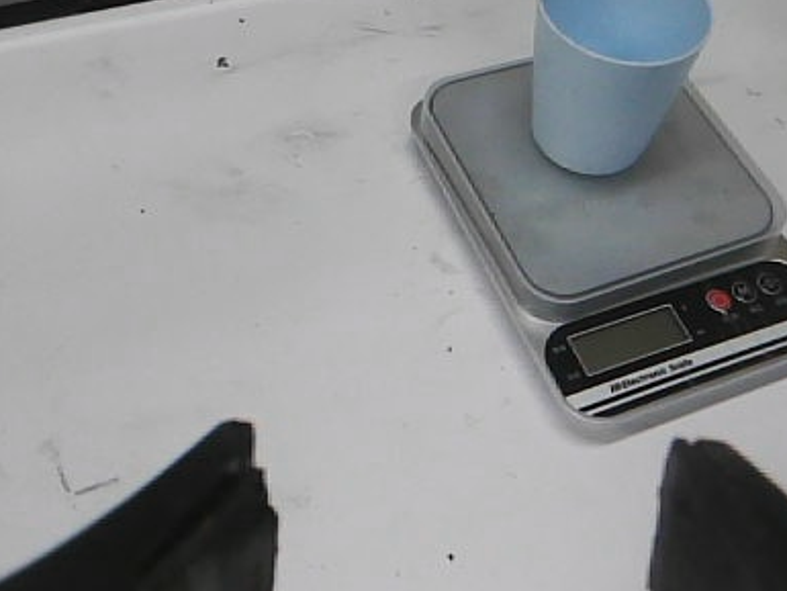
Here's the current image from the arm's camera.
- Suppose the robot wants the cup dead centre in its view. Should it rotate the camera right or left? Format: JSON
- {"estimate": "right"}
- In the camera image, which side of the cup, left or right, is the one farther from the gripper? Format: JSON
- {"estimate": "right"}
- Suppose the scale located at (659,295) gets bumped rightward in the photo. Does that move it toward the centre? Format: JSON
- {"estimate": "no"}
